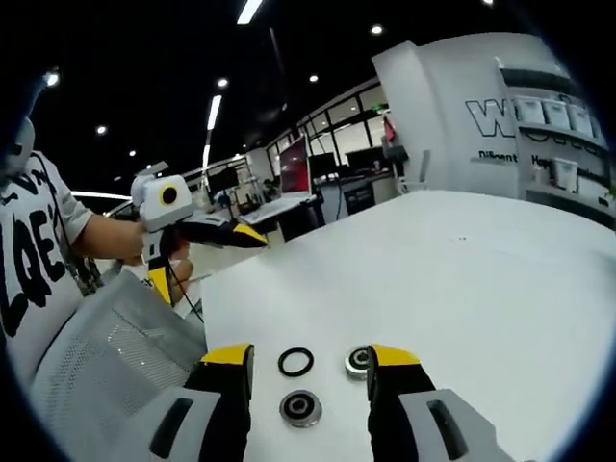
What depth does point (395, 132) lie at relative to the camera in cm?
204.5

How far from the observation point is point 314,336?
27.2 cm

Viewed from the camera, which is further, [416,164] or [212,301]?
[416,164]

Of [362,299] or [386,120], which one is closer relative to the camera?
[362,299]

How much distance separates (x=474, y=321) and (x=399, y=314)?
118 mm

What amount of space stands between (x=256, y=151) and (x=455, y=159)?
4242 millimetres

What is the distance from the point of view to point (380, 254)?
1.493 feet

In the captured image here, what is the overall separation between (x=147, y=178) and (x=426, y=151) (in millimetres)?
2351

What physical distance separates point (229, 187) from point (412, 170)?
2685 millimetres

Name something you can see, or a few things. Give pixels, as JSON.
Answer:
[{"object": "ring", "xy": [295, 361]}]

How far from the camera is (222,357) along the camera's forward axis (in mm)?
84

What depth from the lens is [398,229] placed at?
0.56 m

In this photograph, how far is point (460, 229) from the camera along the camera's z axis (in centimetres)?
45.5

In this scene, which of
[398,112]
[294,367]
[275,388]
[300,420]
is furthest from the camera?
[398,112]

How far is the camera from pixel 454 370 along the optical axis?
0.15 m

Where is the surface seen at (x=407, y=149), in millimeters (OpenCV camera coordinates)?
(1139, -1123, 1994)

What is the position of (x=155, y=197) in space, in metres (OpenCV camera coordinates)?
(-0.195, -0.061, 0.198)

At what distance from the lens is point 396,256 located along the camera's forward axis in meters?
0.43
